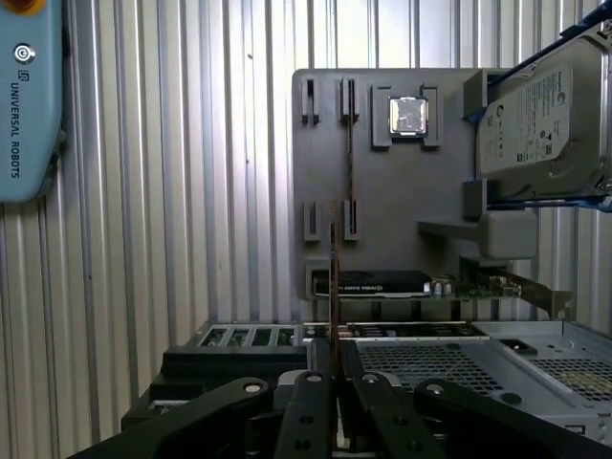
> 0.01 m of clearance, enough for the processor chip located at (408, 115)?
No
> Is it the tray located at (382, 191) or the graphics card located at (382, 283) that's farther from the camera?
The tray.
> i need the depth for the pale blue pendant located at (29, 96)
Roughly 0.314 m.
